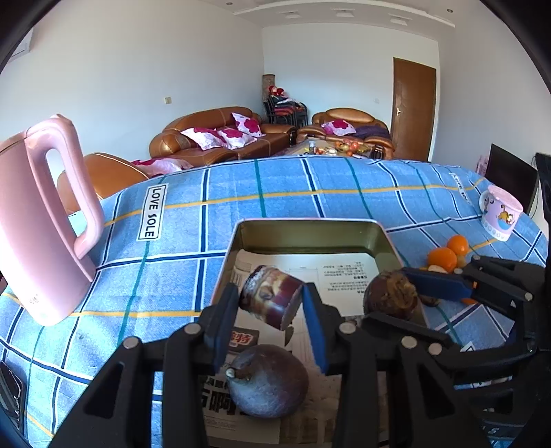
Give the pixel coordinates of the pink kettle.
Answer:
(41, 224)

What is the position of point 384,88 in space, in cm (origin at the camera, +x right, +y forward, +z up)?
(211.1, 271.3, 270.7)

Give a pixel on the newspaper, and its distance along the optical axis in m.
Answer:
[341,276], 0.204 m

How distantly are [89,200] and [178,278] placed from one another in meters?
0.135

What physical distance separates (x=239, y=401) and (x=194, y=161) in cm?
188.7

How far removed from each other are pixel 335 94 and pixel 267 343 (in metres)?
4.266

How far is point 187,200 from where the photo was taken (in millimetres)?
276

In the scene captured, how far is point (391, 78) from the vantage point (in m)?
2.537

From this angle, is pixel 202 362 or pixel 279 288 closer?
pixel 202 362

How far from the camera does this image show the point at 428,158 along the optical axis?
3058mm

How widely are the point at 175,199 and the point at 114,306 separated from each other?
16.7 centimetres

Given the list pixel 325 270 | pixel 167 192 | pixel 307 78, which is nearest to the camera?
pixel 325 270

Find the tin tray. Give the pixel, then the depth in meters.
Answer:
(379, 241), 0.198 meters

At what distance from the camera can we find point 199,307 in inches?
7.07

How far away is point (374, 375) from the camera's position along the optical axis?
50mm

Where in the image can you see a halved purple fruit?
(270, 298)

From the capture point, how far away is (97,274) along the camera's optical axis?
211 mm

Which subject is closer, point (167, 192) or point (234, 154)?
point (167, 192)

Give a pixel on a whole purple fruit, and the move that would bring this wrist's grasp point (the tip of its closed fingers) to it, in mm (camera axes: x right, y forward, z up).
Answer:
(267,383), offset (-1, -41, -41)

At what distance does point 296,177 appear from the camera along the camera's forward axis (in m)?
0.305

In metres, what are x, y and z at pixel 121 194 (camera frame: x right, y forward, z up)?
(-0.244, 0.280, 0.068)

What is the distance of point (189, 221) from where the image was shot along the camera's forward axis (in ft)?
0.852
